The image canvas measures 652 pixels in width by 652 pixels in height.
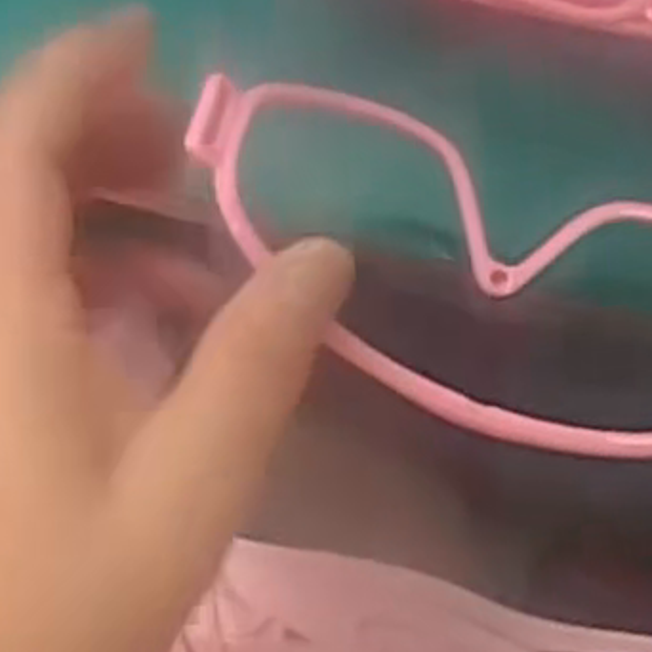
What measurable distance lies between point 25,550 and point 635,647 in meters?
0.295

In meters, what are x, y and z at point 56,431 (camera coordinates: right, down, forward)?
(-0.048, 0.019, 0.235)

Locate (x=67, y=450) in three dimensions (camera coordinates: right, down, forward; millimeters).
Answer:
(-46, 22, 236)

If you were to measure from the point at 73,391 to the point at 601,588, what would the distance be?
0.615 meters

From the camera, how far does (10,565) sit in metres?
0.239

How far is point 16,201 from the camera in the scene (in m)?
0.235

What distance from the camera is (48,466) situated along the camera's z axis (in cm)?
23.6

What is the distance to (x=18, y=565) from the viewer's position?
0.239 m

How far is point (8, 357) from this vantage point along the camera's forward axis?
235mm

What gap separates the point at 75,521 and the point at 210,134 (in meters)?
0.078

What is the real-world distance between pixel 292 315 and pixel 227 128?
4.0cm

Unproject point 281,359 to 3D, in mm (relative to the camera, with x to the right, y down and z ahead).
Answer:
(-9, 6, 250)

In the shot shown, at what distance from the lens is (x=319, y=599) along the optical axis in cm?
44.2

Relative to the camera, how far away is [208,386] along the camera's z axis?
24.5cm

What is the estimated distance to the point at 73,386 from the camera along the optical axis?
23.7 centimetres

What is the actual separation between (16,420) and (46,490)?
0.045 feet

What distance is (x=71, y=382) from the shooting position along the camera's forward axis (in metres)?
0.237
